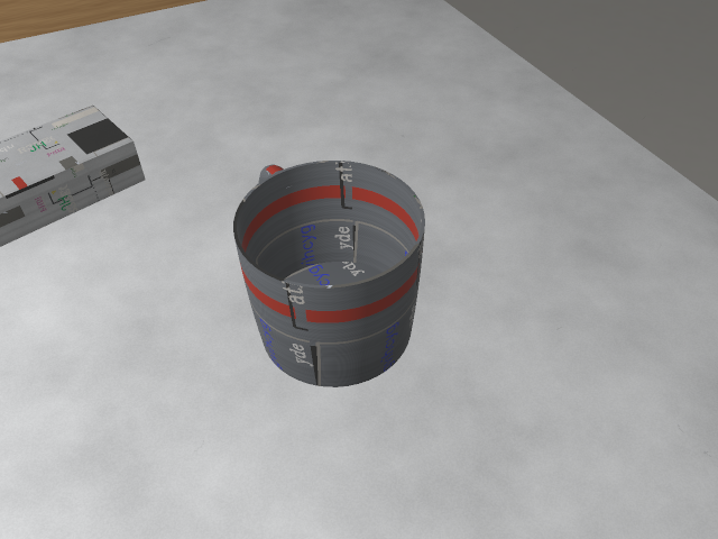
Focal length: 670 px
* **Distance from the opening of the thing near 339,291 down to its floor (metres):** 0.061
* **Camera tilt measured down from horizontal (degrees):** 46
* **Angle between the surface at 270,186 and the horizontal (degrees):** 89
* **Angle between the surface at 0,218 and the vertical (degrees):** 0
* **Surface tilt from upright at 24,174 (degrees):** 90
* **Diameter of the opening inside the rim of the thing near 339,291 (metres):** 0.076
